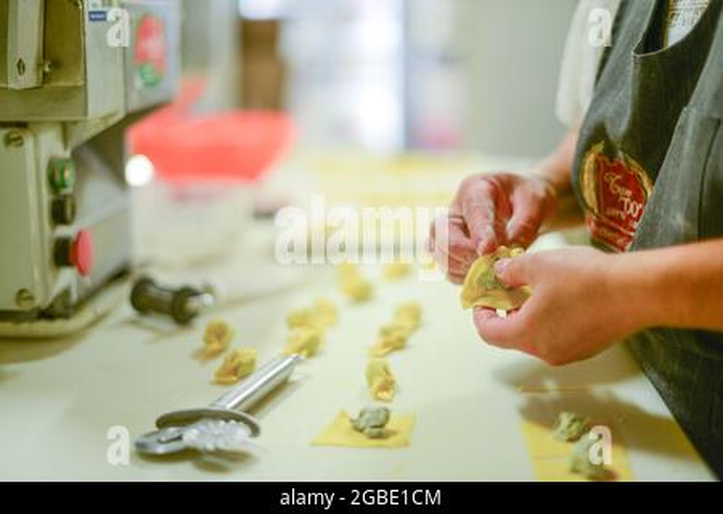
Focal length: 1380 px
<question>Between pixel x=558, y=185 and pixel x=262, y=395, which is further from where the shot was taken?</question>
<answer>pixel x=558, y=185</answer>
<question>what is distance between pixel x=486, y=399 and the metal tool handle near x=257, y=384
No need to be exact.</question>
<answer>approx. 18 centimeters</answer>
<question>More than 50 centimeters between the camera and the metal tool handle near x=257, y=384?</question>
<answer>yes</answer>
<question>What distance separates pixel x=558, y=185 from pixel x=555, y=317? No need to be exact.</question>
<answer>approx. 33 centimeters</answer>
